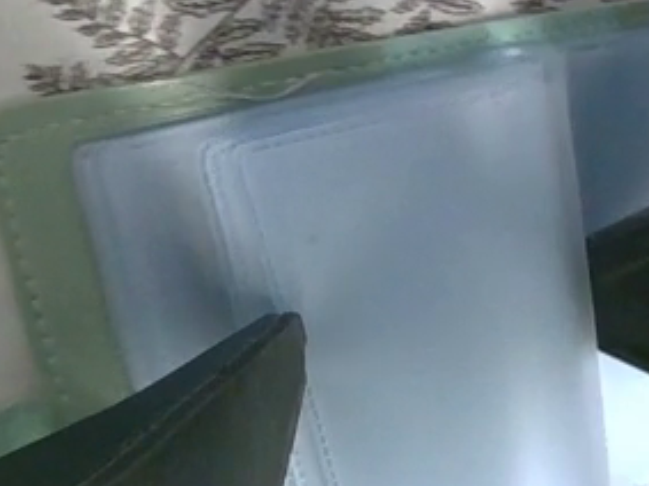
**Question:** From this vantage point, how far off is the spot at (x=446, y=239)?
a: 16.0 centimeters b: 9.6 centimeters
**Answer:** a

**Question:** From this vantage point, how far off is the spot at (x=120, y=44)?
a: 14.4 centimeters b: 7.0 centimeters
**Answer:** a

**Question:** From this vantage point, how far off is the spot at (x=549, y=322)?
a: 10.7 centimeters b: 6.7 centimeters c: 17.0 centimeters d: 4.2 centimeters
**Answer:** c

**Question:** From this vantage point, how far off is the spot at (x=251, y=173)?
a: 9.2 centimeters b: 5.6 centimeters c: 15.1 centimeters d: 3.4 centimeters
**Answer:** c

**Question:** From this vantage point, how far off is the spot at (x=131, y=14)?
a: 14.3 centimeters b: 28.4 centimeters c: 7.2 centimeters d: 3.7 centimeters
**Answer:** a

**Question:** From this vantage point, how far off is the spot at (x=131, y=150)?
a: 116.6 centimeters b: 29.4 centimeters c: 14.7 centimeters d: 58.5 centimeters
**Answer:** c

